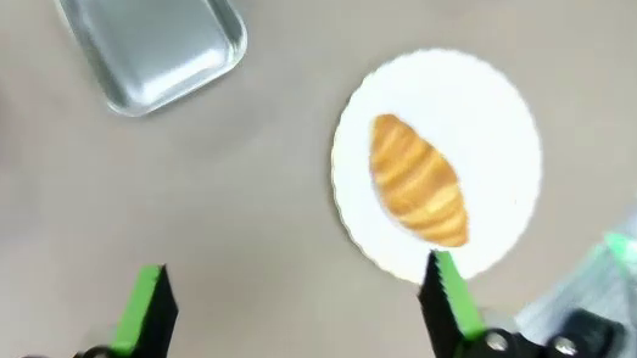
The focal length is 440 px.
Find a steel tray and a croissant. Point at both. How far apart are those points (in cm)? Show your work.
Steel tray: pixel (156, 24), depth ≈ 38.7 cm
Croissant: pixel (418, 188), depth ≈ 37.0 cm
Offset in the image plane ≈ 27.7 cm
Depth offset = 38.7 - 37.0 = 1.7 cm
Total distance = √(offset in the image plane² + depth offset²) = √(27.7² + 1.7²) = 27.8 cm
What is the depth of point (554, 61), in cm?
42.7
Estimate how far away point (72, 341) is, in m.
0.37
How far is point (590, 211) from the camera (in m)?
0.43
